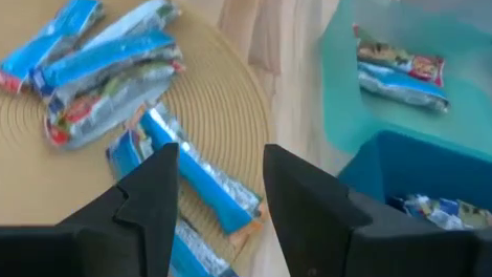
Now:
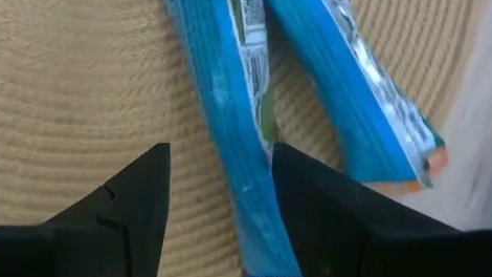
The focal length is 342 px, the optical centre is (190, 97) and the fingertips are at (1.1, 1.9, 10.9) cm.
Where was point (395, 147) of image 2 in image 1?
[236, 206]
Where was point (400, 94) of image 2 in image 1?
[230, 179]
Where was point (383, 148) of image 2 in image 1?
[230, 208]
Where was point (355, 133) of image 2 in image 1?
[215, 204]
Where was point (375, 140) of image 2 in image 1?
[225, 205]
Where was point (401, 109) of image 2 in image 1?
[231, 185]
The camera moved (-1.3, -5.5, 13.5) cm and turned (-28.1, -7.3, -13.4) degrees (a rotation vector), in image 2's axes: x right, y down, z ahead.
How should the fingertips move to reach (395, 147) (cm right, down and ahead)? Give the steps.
Match in image 1: (236, 206)
Lens distortion: small
Corrected for the turn = (236, 206) rotated by (28.1, 7.3, 13.4) degrees = (272, 49)
Disparity in x = 272 - 395 = -123 px
Pixels from centre = 272 - 190 = 82 px
Depth = (focal length * move right - pixels from centre * move ahead) / disparity = (342 * (-1.3) - 82 * 13.5) / (-123) = (-444.6 - 1107) / (-123) = -1551.6 / (-123) = 12.6 cm
Right of the camera = (x - centre x) * depth / focal length = (395 - 190) * 12.6 / 342 = 7.6 cm
Down from the camera = (y - centre y) * depth / focal length = (147 - 97) * 12.6 / 342 = 1.8 cm
From the fingertips = (right, down, depth) - fingertips = (7.6, 1.8, 12.6) - (1.1, 1.9, 10.9) = (6.5, -0.1, 1.7) cm
Between the fingers? no
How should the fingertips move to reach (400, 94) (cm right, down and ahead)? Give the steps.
Match in image 1: (230, 179)
Lens distortion: small
Corrected for the turn = (230, 179) rotated by (28.1, 7.3, 13.4) degrees = (275, 22)
Disparity in x = 275 - 400 = -125 px
Pixels from centre = 275 - 190 = 85 px
Depth = (focal length * move right - pixels from centre * move ahead) / disparity = (342 * (-1.3) - 85 * 13.5) / (-125) = (-444.6 - 1147.5) / (-125) = -1592.1 / (-125) = 12.7 cm
Right of the camera = (x - centre x) * depth / focal length = (400 - 190) * 12.7 / 342 = 7.8 cm
Down from the camera = (y - centre y) * depth / focal length = (94 - 97) * 12.7 / 342 = -0.1 cm
From the fingertips = (right, down, depth) - fingertips = (7.8, -0.1, 12.7) - (1.1, 1.9, 10.9) = (6.7, -2.0, 1.8) cm
Between the fingers? no
